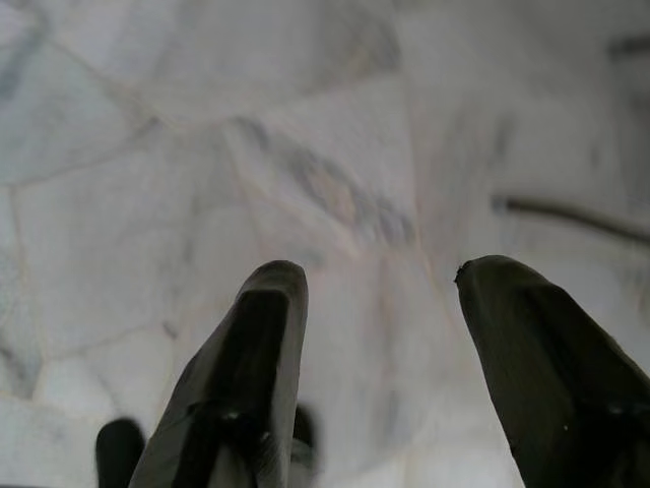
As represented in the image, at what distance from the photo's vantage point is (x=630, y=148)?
82.0cm

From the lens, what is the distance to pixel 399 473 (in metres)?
0.584

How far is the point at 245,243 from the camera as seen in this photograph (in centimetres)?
66.7

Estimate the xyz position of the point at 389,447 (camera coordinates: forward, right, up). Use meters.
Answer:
(0.592, 0.095, -0.302)

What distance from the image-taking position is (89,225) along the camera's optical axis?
68.2 cm

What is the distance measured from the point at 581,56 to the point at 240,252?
809mm

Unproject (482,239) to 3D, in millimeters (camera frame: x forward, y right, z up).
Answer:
(685, 267, 1)

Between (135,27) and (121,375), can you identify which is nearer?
(121,375)

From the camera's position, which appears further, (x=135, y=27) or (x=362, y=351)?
(x=135, y=27)

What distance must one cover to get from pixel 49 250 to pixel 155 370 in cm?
27.2

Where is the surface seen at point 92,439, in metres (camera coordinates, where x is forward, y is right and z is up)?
(0.591, -0.337, -0.290)

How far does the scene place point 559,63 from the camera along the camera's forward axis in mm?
843

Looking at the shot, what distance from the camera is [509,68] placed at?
2.747 feet

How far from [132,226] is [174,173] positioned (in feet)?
0.380

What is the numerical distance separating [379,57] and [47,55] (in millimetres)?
685

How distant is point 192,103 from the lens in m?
0.790

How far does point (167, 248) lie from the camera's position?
665mm

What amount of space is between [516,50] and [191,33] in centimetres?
67.9

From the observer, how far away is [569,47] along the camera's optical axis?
85.0cm

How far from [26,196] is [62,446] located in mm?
422
